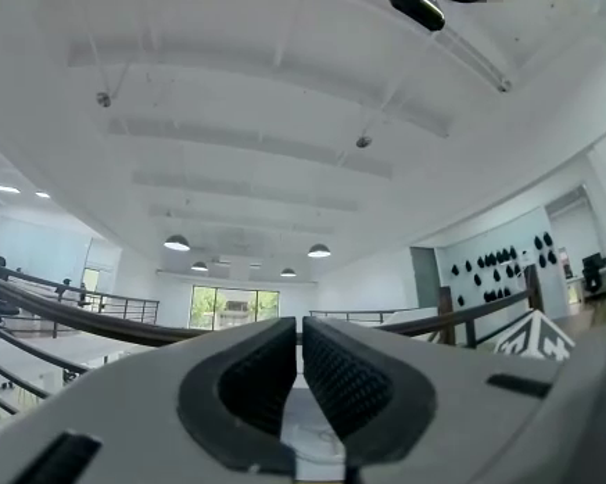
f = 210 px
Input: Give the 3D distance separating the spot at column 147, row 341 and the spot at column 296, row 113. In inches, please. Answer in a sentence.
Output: The distance from the spot at column 147, row 341 to the spot at column 296, row 113 is 119.0 inches.
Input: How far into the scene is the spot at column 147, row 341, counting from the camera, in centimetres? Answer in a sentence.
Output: The camera sees the spot at column 147, row 341 at a depth of 65.7 centimetres.
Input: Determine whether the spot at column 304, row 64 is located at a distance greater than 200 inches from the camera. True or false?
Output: false
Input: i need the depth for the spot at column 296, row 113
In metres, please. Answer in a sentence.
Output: The z-distance from the camera to the spot at column 296, row 113 is 2.635 metres.
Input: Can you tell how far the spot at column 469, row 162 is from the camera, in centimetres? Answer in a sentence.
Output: From where the picture was taken, the spot at column 469, row 162 is about 260.8 centimetres away.
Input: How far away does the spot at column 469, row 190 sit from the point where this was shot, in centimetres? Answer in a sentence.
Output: The depth of the spot at column 469, row 190 is 267.6 centimetres.
